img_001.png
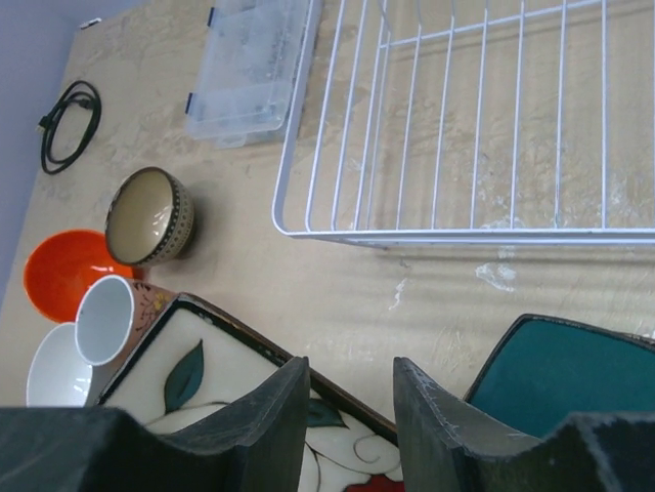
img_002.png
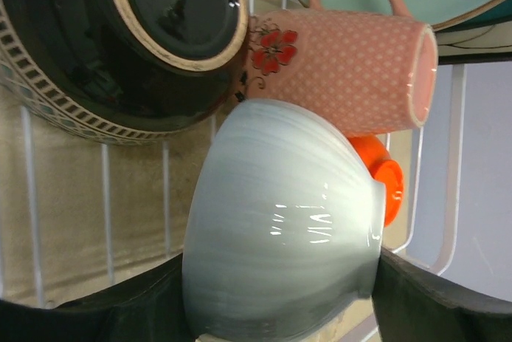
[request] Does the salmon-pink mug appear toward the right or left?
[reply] right
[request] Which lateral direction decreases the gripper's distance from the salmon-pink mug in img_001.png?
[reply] left
